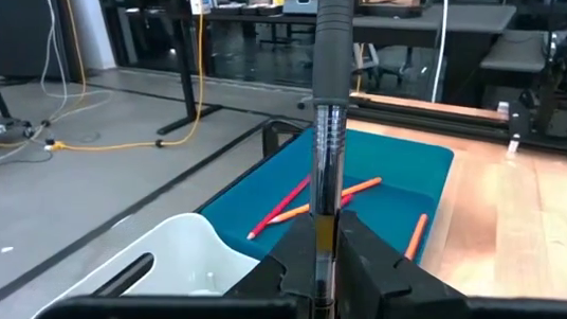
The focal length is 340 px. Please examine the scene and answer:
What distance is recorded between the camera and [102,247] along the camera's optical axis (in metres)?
1.619

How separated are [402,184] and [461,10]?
2.851 feet

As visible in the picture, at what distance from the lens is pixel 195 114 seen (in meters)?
3.004

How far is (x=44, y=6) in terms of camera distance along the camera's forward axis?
3712 millimetres

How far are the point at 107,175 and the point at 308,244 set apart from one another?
7.971 feet

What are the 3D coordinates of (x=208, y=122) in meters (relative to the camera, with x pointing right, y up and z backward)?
(-0.640, 0.316, -2.975)

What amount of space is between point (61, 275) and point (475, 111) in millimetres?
1667

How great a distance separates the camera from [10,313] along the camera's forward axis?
4.301 feet

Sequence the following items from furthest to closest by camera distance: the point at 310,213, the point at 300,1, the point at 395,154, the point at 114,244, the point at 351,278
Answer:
the point at 300,1 → the point at 114,244 → the point at 395,154 → the point at 310,213 → the point at 351,278

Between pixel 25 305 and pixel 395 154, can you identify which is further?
pixel 25 305

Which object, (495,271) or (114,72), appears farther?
(114,72)

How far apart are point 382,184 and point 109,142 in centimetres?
266.3

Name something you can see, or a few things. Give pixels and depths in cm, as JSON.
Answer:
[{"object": "black pen", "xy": [327, 135], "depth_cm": 9.4}]

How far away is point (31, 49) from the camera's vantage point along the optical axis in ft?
12.488

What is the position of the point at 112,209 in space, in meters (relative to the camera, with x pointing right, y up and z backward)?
(-0.937, -0.274, -1.888)

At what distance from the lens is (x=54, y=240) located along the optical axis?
1.679 metres

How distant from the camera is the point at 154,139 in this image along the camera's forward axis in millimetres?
2681

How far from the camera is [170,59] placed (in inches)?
172.87
